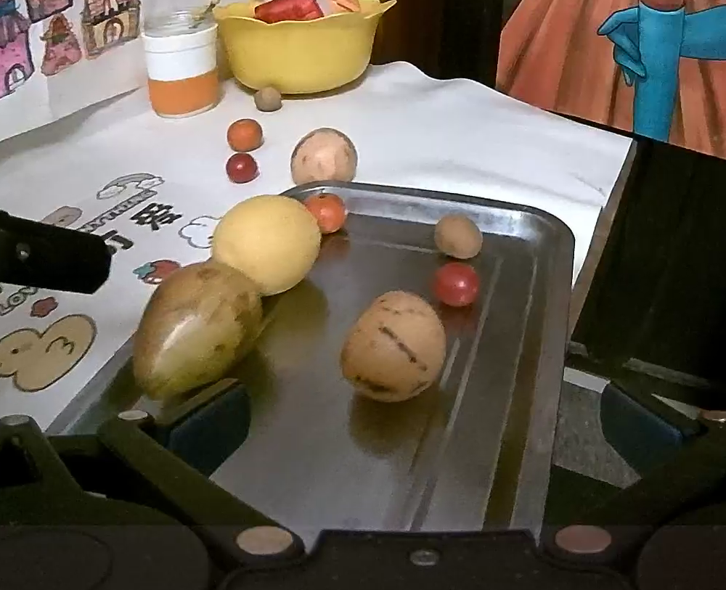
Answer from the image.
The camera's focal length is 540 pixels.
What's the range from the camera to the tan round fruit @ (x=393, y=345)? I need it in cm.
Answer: 21.7 cm
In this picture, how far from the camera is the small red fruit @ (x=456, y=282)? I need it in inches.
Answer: 11.1 in
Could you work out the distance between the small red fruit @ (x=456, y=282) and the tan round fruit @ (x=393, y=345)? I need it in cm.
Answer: 8.0 cm
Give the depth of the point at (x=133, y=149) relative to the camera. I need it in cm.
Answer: 47.5 cm
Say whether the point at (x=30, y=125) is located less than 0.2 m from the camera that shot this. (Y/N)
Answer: N
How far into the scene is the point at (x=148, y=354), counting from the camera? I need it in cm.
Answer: 22.6 cm
